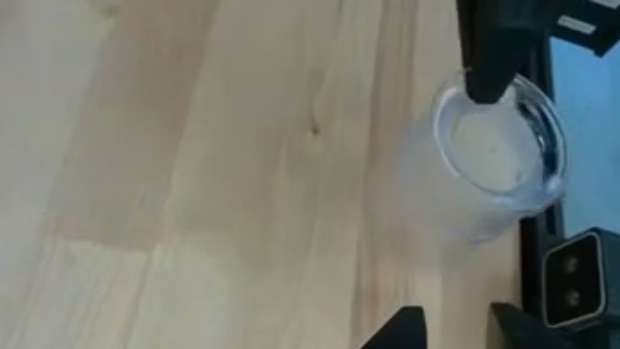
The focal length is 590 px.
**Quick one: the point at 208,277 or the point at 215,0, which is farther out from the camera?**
the point at 215,0

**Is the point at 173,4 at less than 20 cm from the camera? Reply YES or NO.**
NO

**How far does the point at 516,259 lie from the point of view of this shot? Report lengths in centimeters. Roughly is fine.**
32 cm

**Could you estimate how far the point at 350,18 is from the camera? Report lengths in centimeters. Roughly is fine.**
37 cm

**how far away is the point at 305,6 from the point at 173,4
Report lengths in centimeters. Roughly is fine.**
8 cm

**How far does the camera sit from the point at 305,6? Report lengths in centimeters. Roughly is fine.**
37 cm

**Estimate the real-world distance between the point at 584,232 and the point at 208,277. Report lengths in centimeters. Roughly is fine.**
19 cm

